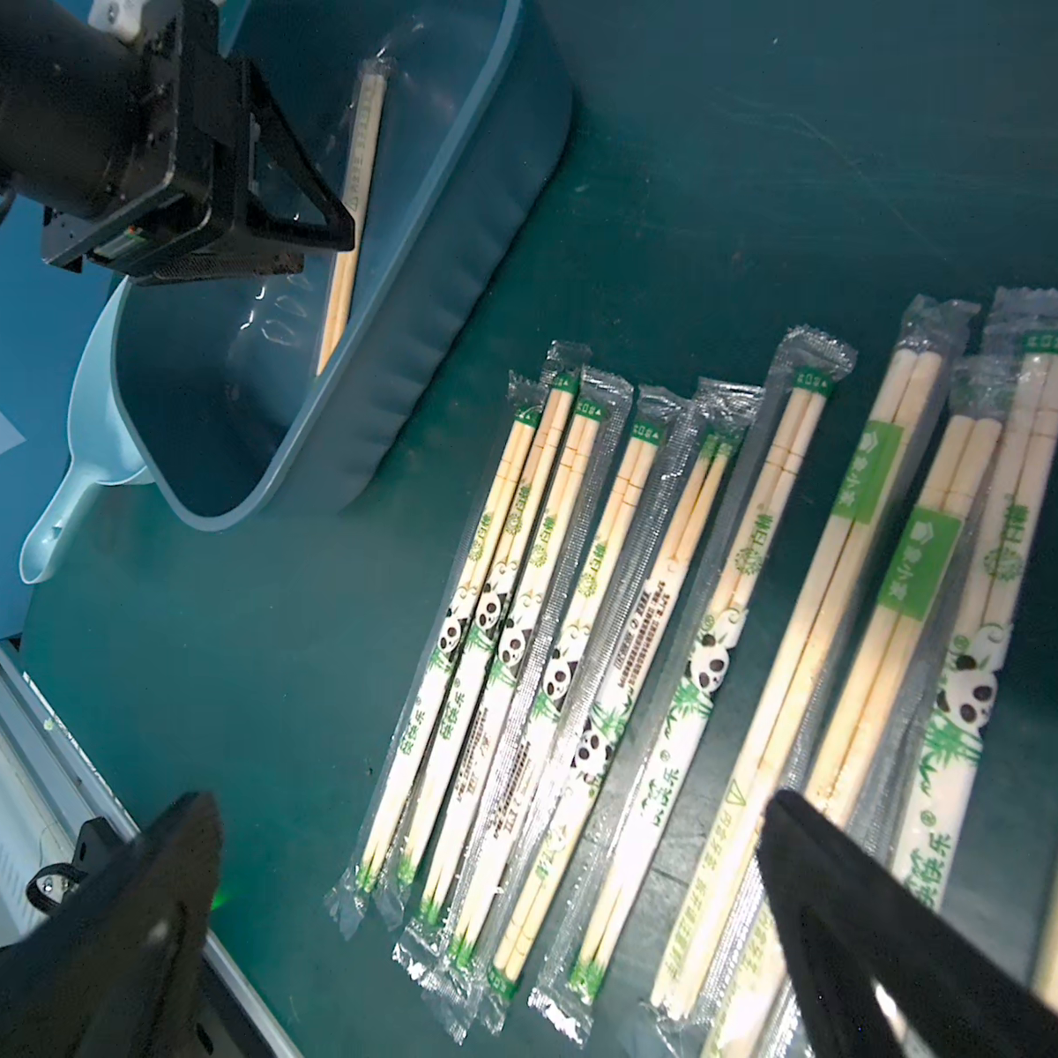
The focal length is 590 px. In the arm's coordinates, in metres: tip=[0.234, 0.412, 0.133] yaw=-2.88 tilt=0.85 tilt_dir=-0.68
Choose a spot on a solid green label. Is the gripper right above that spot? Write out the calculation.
Solid green label: pixel (879, 443)
Going straight down, the gripper lands at: (681, 740)
Gap right in the image ≈ 0.062 m
Gap up in the image ≈ 0.083 m
Image right, in the arm's axes = (cos(yaw), sin(yaw)) = (cos(-2.88), sin(-2.88)) = (-0.966, -0.259)
Image up, in the arm's axes = (-sin(yaw), cos(yaw)) = (0.259, -0.966)
Move = gap right · image right + gap up · image up = 0.062 · (-0.966, -0.259) + 0.083 · (0.259, -0.966) = (-0.038, -0.096) m
Goal = tip + move = (0.234, 0.412) + (-0.038, -0.096) = (0.196, 0.316) m
Distance to move = √((-0.038)² + (-0.096)²) = 0.103 m
Lined up (within 0.02 m)? 0.103 ≥ 0.02, so no
